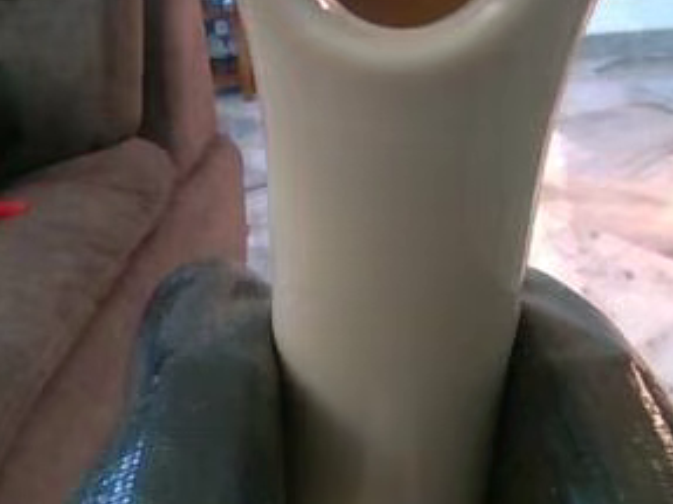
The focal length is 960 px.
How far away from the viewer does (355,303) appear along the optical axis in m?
0.072

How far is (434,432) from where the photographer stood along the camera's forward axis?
79 mm

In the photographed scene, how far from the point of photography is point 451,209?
68 millimetres

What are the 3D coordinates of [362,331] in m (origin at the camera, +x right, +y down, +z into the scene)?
(0.002, 0.006, 0.073)

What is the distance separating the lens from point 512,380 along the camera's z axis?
0.084m

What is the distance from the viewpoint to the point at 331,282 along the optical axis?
2.86 inches

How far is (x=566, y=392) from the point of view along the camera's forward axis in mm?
78

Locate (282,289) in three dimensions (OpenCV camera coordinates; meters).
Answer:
(-0.004, 0.003, 0.078)

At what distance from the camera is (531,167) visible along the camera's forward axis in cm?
7.1

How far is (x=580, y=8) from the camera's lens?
6.3 centimetres

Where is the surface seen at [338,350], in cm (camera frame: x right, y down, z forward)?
(0.0, 0.8, 7.6)

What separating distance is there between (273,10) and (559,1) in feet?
0.060

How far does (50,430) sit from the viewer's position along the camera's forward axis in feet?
2.697
